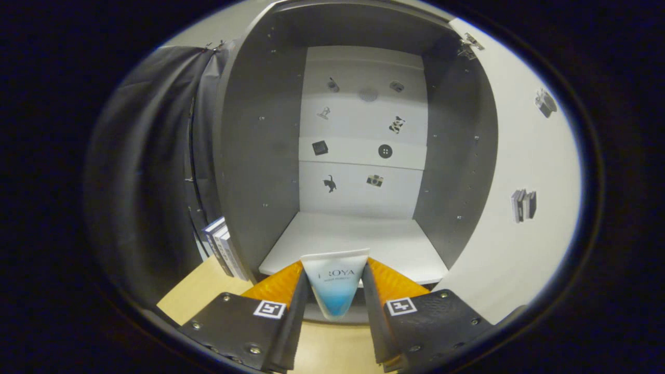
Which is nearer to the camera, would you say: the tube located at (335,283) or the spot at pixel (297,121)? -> tube located at (335,283)
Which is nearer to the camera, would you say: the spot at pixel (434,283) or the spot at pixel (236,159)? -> spot at pixel (236,159)
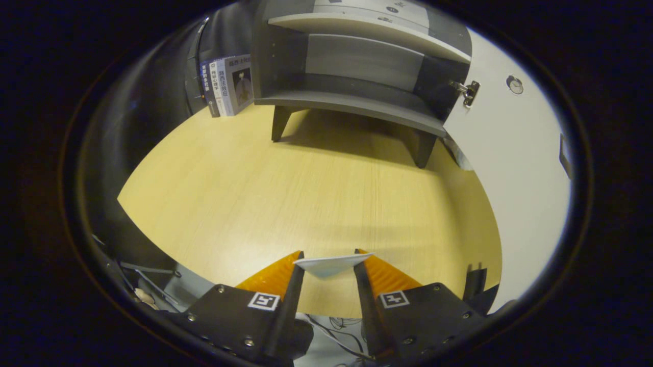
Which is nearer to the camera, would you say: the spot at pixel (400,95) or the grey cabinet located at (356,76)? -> spot at pixel (400,95)
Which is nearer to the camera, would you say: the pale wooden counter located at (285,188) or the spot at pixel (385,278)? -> spot at pixel (385,278)
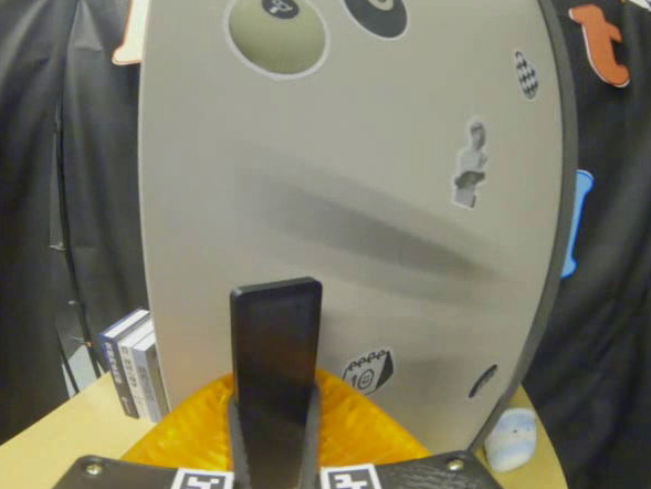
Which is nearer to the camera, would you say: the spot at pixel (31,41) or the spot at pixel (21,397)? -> spot at pixel (31,41)
